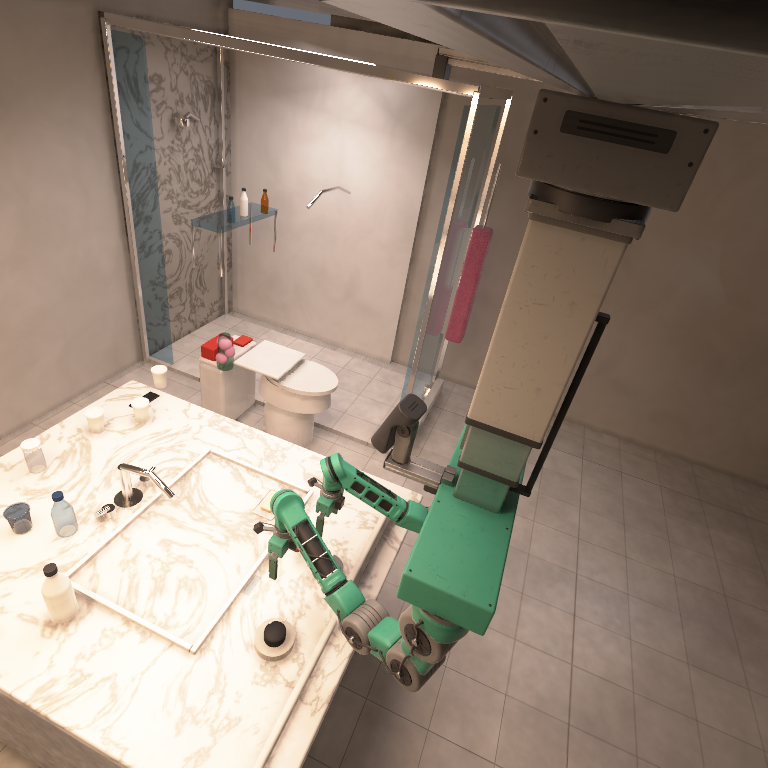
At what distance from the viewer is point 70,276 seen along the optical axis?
324.4 cm

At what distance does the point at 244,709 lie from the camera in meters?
1.34

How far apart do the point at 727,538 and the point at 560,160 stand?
3.81m

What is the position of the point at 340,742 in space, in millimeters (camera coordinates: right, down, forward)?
(-183, 1511, 2066)

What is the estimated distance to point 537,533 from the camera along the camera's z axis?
3218 millimetres

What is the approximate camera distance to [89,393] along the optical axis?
12.043 ft

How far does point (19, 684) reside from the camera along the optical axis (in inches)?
51.41

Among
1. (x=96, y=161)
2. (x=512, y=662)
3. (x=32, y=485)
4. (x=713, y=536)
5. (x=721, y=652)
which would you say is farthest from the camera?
(x=713, y=536)

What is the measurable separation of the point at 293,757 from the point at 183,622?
0.51 m

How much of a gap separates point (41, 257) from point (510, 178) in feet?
10.49

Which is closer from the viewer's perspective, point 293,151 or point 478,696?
point 478,696

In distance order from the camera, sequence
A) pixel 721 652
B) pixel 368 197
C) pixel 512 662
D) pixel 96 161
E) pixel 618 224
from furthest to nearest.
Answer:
pixel 368 197 > pixel 96 161 > pixel 721 652 > pixel 512 662 > pixel 618 224

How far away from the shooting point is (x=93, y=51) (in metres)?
2.90

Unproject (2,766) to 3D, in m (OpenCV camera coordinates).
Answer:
(-1.425, 1.428, 1.831)

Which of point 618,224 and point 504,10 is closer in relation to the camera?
point 504,10

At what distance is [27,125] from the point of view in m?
2.69

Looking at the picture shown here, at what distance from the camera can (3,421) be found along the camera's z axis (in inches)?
123.44

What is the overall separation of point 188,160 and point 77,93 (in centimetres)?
100.0

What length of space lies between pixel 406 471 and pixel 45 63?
3123 millimetres

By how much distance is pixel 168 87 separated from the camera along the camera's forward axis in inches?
135.96

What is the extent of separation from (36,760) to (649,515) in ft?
11.99

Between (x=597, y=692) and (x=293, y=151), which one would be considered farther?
(x=293, y=151)

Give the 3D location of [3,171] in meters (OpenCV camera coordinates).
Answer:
(-2.062, -1.151, 2.657)
